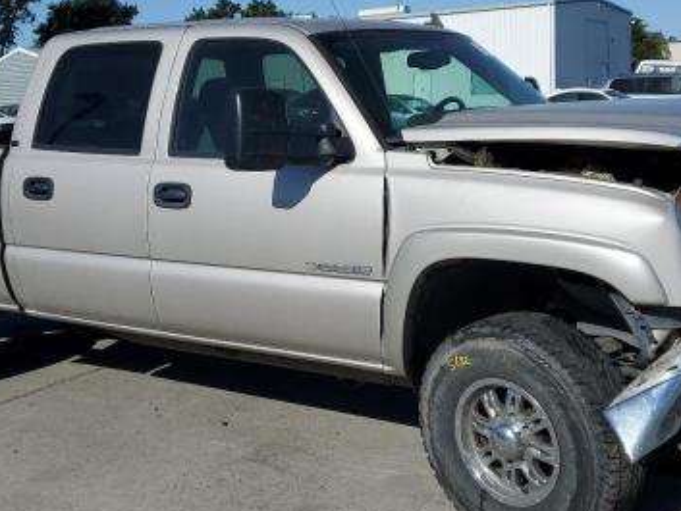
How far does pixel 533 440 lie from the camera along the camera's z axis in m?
3.65

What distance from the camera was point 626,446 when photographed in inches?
126

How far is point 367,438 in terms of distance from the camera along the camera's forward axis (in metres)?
4.97

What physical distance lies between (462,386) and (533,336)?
0.36m

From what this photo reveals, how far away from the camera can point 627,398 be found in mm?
3256

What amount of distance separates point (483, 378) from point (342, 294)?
0.69 metres

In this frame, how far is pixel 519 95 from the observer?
499 cm

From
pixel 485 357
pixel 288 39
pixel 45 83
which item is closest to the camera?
pixel 485 357

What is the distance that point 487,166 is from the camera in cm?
379

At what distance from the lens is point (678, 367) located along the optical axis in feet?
10.6

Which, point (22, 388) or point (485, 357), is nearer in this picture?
point (485, 357)

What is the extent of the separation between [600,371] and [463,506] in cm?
79

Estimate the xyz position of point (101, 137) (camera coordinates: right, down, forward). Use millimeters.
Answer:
(-1178, -581, 4901)

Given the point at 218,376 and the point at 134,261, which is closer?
the point at 134,261

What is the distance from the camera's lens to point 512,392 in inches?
144

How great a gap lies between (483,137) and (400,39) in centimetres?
127

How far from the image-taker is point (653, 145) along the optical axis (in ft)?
10.9

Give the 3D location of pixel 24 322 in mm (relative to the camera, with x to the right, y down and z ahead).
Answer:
(-2435, 517, 7722)

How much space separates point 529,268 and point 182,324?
5.60 ft

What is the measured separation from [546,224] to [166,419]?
2699mm

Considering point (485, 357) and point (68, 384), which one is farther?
point (68, 384)

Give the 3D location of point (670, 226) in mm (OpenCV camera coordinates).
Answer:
(1070, -94, 3220)

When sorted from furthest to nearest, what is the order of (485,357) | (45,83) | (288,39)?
(45,83) > (288,39) > (485,357)
